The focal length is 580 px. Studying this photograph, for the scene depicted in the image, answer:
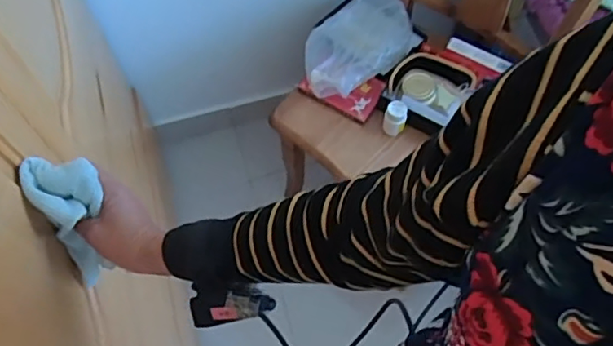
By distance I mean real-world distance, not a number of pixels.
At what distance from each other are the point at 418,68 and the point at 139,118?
2.174 ft

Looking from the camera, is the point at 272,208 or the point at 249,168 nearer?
the point at 272,208

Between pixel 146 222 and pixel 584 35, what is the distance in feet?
1.391

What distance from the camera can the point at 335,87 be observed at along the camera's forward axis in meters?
1.129

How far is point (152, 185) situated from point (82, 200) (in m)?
0.853

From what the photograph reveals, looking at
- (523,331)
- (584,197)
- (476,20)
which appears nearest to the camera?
(584,197)

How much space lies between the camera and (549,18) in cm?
112.9

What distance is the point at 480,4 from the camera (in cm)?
113.2

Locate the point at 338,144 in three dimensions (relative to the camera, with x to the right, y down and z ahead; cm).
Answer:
(6.2, -5.6, 111.8)

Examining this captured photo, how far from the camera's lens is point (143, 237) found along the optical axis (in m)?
0.541

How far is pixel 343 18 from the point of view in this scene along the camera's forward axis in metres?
1.239

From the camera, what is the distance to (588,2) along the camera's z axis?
0.933m

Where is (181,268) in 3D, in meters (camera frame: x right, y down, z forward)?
(-0.115, 0.087, 0.535)

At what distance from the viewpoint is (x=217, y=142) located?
5.306ft

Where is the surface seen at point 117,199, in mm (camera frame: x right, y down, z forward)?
(-182, 26, 562)

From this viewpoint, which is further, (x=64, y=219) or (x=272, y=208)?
(x=64, y=219)

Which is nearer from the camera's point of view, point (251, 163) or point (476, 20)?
point (476, 20)

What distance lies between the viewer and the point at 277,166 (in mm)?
1463

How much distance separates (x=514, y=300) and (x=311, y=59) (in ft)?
3.436

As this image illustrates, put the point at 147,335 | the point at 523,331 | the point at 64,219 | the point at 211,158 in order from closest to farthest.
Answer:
the point at 523,331 → the point at 64,219 → the point at 147,335 → the point at 211,158

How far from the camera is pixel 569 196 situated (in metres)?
0.207

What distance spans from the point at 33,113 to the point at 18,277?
0.194 metres

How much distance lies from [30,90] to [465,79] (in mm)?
794
